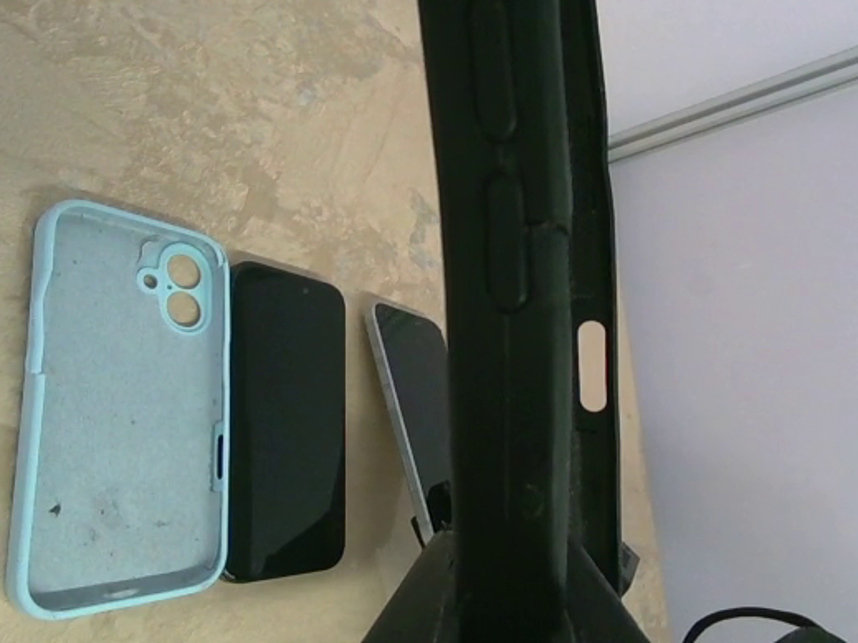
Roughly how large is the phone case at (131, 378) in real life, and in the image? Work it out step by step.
Actual size ≈ 15.1 cm
Endpoints: (112, 607), (145, 217)
Size in pixels = √((145 - 112)² + (607 - 217)²) = 391 px
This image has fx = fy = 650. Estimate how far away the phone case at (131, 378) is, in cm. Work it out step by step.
Distance = focal length × actual size / size in pixels = 650 × 15.1 / 391 = 25.1 cm
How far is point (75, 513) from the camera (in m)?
0.229
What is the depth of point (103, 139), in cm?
26.7
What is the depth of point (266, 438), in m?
0.298
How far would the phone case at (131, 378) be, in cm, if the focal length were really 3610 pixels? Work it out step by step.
Distance = focal length × actual size / size in pixels = 3610 × 15.1 / 391 = 139.4 cm
